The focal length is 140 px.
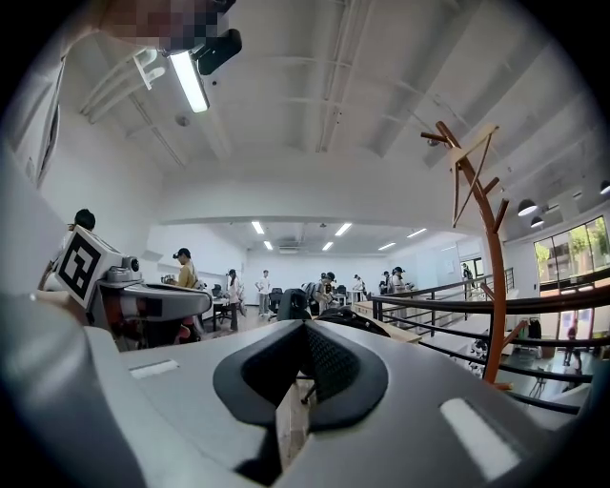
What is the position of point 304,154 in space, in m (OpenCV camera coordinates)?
(-0.021, -1.582, 2.216)

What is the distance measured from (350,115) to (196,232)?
4168 mm

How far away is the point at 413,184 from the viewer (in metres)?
2.373

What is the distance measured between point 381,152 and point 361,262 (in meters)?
4.458

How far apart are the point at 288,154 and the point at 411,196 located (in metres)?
2.380

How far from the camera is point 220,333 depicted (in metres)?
2.879

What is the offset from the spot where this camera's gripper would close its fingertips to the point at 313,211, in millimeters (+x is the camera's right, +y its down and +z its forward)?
(114, -582, 1943)

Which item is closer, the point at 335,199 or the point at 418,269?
the point at 335,199

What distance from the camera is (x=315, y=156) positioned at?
222.7 centimetres

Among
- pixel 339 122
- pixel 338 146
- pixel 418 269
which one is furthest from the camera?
pixel 418 269

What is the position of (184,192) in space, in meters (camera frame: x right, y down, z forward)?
(-2.045, -0.939, 1.928)

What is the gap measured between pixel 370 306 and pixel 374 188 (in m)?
2.147

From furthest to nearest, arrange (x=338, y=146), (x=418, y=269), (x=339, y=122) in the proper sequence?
(x=418, y=269) → (x=338, y=146) → (x=339, y=122)

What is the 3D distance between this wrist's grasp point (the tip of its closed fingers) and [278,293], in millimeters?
4463

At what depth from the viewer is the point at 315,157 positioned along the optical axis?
2.225 metres

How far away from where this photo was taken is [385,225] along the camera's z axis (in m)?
2.313

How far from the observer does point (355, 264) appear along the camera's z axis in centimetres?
585.1

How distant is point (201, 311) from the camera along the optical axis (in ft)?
0.447

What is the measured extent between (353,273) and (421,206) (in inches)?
155.50

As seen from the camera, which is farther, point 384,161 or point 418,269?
point 418,269

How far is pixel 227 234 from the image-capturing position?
4796mm

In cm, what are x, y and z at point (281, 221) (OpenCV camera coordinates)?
(-36.3, -39.3, 213.9)

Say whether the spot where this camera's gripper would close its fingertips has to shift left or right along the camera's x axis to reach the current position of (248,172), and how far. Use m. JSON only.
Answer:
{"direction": "left", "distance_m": 0.914}

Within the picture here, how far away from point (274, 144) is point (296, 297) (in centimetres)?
245.5

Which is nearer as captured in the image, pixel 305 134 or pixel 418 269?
pixel 305 134

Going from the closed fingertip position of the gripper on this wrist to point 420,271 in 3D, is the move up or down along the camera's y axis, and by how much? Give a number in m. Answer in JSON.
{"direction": "down", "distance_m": 0.879}

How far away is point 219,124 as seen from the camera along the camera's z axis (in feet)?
5.035
